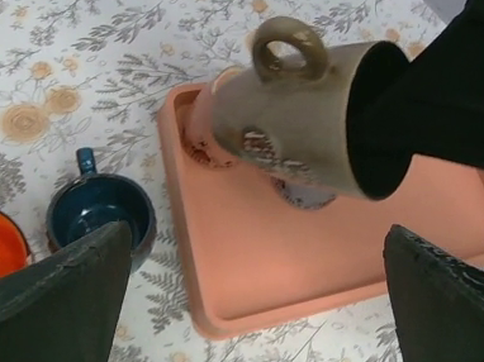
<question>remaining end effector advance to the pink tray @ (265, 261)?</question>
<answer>0.143 metres</answer>
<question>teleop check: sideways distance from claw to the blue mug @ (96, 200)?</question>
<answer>left: 0.137 metres</answer>
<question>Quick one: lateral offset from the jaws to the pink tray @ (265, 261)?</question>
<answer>right: 0.006 metres</answer>
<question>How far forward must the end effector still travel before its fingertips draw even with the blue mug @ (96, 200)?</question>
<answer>0.167 metres</answer>
